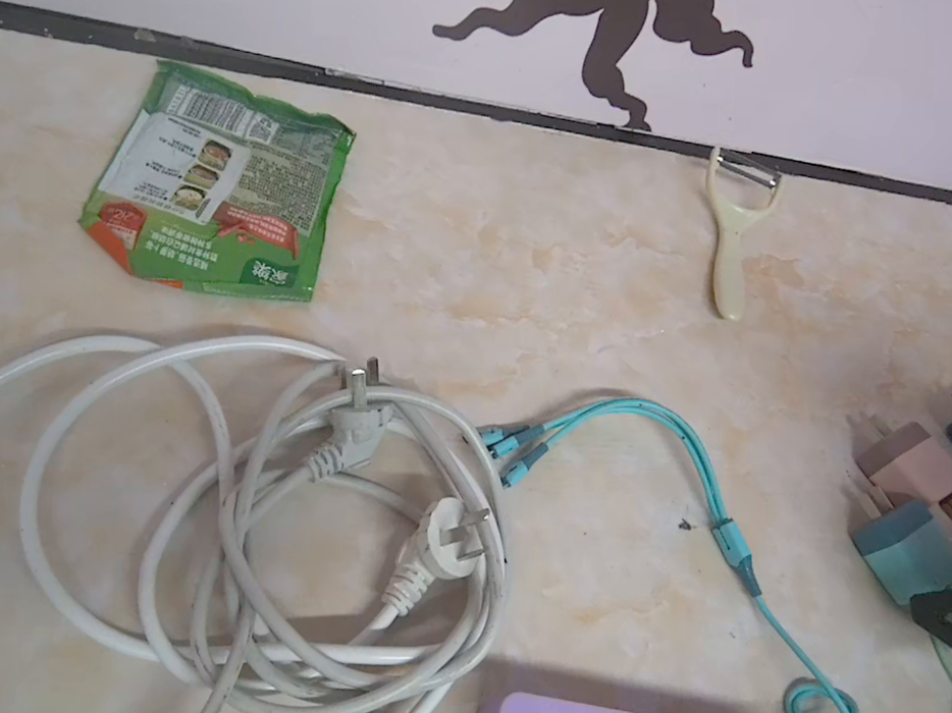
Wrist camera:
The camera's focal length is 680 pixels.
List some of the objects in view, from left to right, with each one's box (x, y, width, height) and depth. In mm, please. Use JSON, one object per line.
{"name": "green snack pouch", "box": [81, 61, 273, 240], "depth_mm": 392}
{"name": "white vegetable peeler", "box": [705, 147, 77, 173], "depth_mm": 502}

